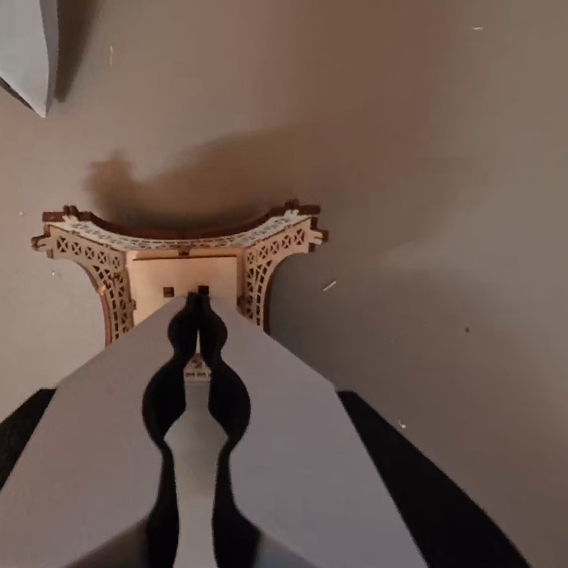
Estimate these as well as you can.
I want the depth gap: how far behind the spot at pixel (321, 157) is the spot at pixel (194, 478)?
It's 3.0 cm deeper.
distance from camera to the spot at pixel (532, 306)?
The camera is 18.5 cm from the spot at pixel (532, 306).
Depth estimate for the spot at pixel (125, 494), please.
Roughly 6.8 cm from the viewpoint.
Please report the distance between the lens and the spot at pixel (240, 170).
The camera is 15.4 cm from the spot at pixel (240, 170).
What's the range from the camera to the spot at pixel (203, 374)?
It's roughly 16.3 cm from the lens.
